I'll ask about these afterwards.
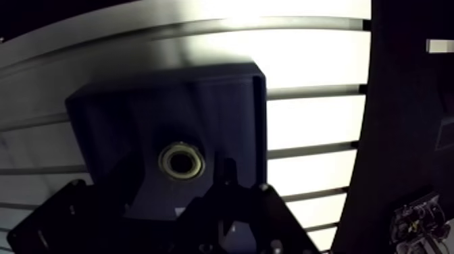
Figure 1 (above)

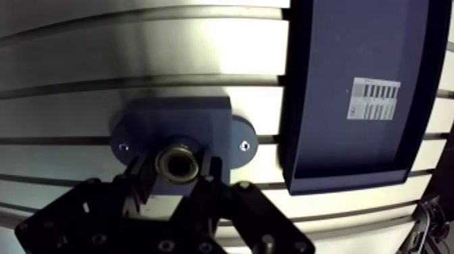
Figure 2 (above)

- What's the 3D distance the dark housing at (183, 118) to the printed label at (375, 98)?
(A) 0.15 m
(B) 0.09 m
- A
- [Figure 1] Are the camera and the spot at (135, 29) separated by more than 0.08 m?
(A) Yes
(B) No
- A
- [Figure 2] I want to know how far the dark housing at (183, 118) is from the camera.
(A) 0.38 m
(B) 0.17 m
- B
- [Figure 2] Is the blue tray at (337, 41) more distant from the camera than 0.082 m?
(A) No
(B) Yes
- B
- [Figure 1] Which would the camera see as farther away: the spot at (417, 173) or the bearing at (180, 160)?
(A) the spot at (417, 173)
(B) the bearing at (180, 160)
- A
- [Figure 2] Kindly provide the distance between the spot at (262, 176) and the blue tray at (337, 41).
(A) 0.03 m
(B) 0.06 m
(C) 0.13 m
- C
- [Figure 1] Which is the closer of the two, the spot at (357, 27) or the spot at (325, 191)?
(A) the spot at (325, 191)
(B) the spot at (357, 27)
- B
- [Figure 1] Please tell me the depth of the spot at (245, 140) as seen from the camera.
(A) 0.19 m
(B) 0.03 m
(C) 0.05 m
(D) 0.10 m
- A
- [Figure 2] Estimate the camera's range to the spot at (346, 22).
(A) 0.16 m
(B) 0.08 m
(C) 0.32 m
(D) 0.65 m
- A
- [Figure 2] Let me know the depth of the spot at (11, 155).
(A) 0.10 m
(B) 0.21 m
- B
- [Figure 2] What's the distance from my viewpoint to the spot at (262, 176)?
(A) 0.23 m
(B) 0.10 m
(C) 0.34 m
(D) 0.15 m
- A
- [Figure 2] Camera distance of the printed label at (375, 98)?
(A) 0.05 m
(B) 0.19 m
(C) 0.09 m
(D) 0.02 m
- B
